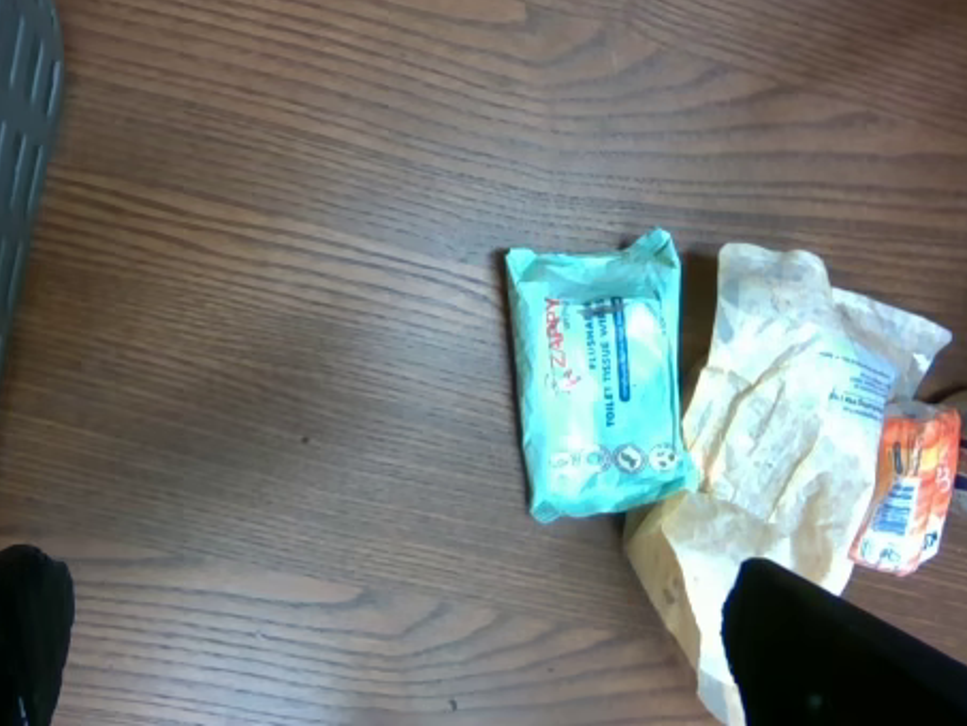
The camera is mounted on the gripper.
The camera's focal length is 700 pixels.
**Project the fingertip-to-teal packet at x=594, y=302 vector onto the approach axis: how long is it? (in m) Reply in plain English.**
Still 0.212 meters.

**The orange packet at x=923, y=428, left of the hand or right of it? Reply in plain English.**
Right, I think.

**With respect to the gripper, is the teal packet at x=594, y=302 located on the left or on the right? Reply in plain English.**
That's right.

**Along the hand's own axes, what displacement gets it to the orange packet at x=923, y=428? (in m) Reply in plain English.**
It's 0.238 meters to the right, 0.097 meters down and 0.189 meters forward in the gripper's frame.

